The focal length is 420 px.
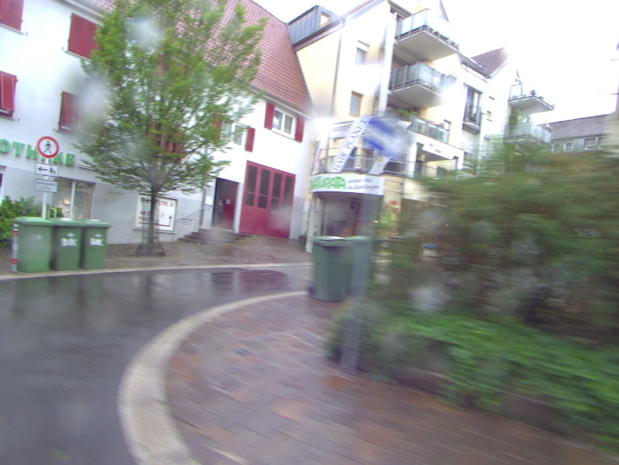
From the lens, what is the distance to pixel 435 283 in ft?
15.2

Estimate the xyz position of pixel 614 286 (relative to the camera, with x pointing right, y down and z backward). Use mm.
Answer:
(3050, 521, -4166)

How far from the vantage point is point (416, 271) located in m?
4.32

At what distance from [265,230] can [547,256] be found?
61.3ft

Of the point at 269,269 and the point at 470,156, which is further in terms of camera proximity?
the point at 269,269

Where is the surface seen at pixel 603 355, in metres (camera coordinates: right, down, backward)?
(2.49, 1.00, -3.51)

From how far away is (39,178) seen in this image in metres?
14.0

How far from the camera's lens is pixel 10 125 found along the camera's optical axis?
1335cm

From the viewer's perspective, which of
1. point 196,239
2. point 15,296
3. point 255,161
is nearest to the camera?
point 15,296

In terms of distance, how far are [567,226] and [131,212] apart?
15.7 m

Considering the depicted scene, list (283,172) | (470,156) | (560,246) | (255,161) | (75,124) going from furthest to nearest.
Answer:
(283,172) → (255,161) → (75,124) → (470,156) → (560,246)

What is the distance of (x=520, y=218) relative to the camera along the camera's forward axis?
4012mm

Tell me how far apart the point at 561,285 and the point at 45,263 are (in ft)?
29.7

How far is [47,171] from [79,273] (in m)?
4.57

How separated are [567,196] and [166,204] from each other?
1626cm

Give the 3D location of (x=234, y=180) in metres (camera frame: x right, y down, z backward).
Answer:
(-3.59, -2.38, -20.30)

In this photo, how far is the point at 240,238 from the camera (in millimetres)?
18497

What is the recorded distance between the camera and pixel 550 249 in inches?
151

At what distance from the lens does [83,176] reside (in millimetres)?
14991

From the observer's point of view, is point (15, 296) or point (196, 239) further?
point (196, 239)

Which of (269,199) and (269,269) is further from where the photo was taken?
(269,199)

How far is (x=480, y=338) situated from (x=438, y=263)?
1.10 m

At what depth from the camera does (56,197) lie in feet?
49.1
